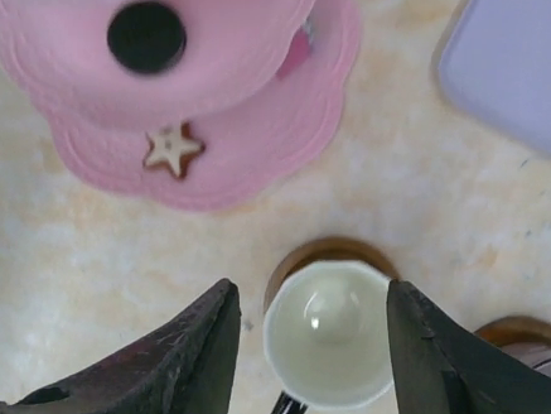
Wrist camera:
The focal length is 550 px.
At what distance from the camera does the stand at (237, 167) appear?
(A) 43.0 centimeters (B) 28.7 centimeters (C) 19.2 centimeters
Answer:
(A)
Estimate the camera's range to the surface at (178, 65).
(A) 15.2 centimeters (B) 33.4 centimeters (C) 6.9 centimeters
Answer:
(B)
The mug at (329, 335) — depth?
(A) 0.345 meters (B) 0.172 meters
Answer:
(A)
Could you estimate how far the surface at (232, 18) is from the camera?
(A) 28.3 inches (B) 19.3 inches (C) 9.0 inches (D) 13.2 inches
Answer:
(D)
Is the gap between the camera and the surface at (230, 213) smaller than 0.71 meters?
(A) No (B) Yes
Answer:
(B)
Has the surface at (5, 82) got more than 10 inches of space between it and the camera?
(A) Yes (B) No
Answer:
(A)
